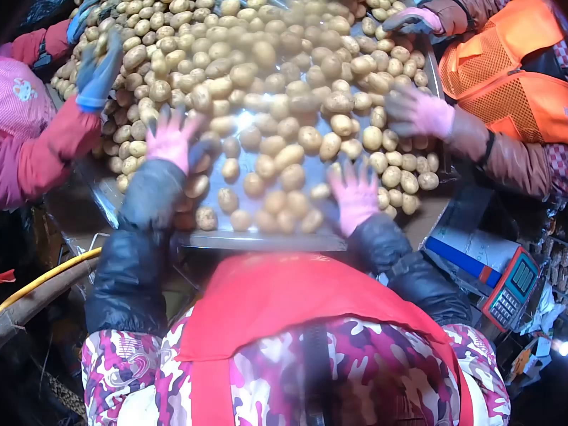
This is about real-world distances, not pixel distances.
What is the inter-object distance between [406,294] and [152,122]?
0.550 meters

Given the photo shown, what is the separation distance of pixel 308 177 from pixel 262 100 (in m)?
0.198

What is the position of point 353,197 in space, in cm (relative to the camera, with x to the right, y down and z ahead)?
(13.7, -3.1, 41.9)

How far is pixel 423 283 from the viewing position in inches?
11.21

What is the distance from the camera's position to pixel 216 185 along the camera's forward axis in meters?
0.465

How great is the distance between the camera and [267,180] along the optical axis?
0.447 metres

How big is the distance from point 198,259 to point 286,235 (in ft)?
1.270

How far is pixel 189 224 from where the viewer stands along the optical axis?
0.450 meters

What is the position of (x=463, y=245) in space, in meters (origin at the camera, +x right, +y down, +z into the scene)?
(0.811, 0.153, 0.735)

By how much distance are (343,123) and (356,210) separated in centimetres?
17.7

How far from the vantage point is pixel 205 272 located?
2.192 feet

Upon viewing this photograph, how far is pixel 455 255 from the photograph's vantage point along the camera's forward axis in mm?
727

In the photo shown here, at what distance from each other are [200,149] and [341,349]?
1.271ft

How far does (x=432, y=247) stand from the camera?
0.853 meters

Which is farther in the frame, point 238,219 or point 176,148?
point 238,219

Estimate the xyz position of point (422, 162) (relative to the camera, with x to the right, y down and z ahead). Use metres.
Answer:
(0.346, -0.126, 0.458)

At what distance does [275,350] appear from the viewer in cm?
13.4

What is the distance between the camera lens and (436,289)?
266 mm

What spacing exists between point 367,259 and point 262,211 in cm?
23.1
